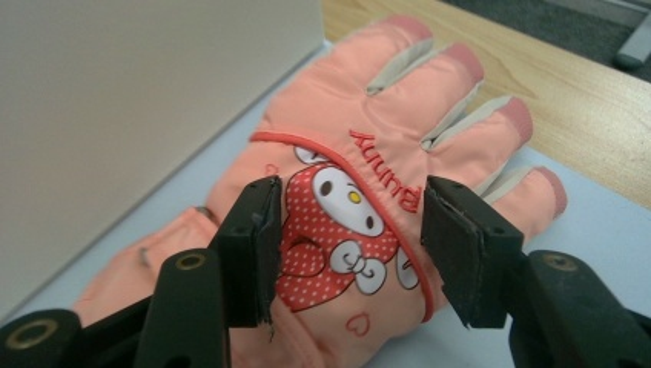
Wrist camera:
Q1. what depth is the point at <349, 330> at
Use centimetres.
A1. I'd estimate 9.5 centimetres.

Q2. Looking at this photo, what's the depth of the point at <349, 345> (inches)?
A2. Roughly 3.7 inches from the viewpoint.

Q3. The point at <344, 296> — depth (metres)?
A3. Roughly 0.097 metres from the viewpoint.

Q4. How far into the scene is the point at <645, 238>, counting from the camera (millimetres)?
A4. About 132 millimetres from the camera.

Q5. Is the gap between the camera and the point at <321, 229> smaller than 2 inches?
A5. no

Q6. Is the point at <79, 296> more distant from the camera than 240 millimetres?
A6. no

